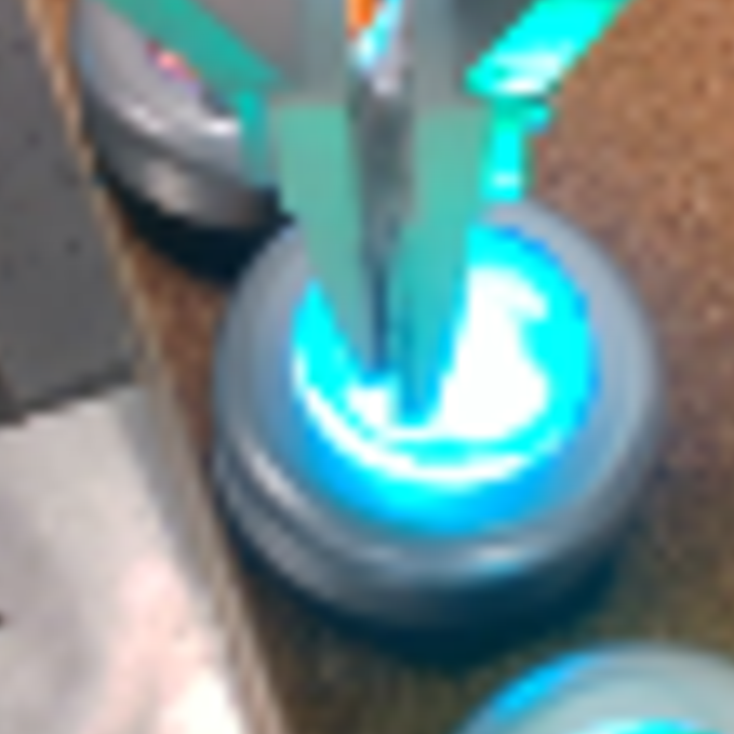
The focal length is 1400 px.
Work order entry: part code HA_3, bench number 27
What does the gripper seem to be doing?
It seems to be reaching down to the middle of a round object, perhaps to pick something up or touch it.

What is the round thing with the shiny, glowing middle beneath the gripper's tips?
It looks like a round, grey-rimmed container or puck-like object with a bright, shiny centre.

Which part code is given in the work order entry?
HA_3

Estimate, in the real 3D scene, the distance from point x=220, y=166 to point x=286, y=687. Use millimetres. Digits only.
83

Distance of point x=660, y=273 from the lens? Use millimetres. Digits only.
252

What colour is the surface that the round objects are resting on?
Brown

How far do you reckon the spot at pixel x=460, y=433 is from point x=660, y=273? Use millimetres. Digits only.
77

